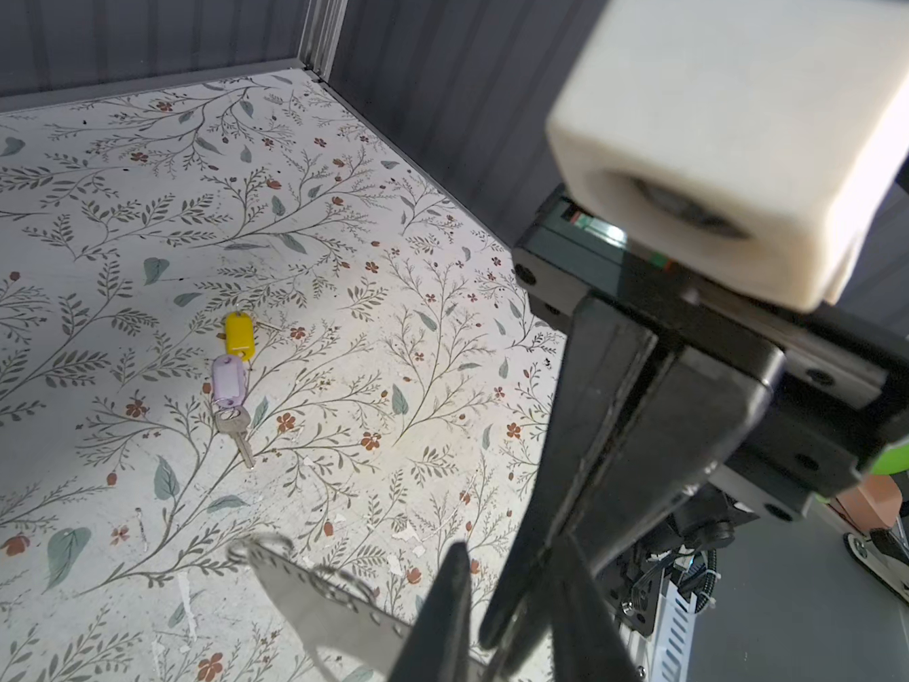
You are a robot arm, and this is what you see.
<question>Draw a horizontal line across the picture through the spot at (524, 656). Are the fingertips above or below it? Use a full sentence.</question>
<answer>In the picture, the fingertips are above the spot at (524, 656).</answer>
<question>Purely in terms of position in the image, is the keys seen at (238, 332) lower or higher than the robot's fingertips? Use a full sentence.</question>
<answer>The keys seen at (238, 332) is higher in the image.</answer>
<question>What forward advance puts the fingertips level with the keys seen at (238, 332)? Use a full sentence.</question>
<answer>The forward distance from the fingertips along the tool axis to the keys seen at (238, 332) is 30 cm.</answer>
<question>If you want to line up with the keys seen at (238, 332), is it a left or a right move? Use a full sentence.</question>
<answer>Relative to the end effector, the keys seen at (238, 332) falls on the left.</answer>
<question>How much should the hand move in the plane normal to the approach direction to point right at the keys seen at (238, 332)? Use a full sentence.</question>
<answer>In the tool frame, pointing the fingers straight at the keys seen at (238, 332) calls for a shift of 25 cm left and 13 cm down.</answer>
